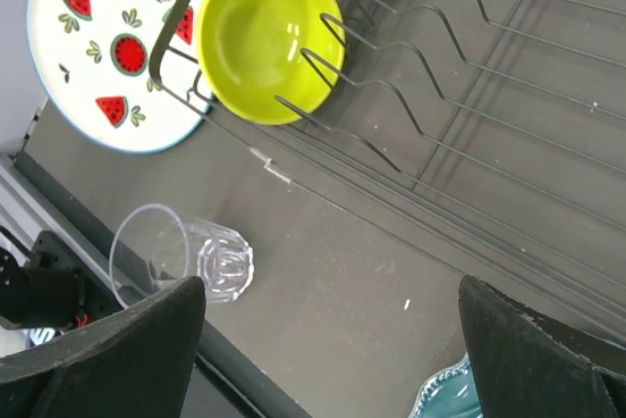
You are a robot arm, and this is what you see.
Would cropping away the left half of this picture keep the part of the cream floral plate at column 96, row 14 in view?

No.

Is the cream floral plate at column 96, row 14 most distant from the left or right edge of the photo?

Right.

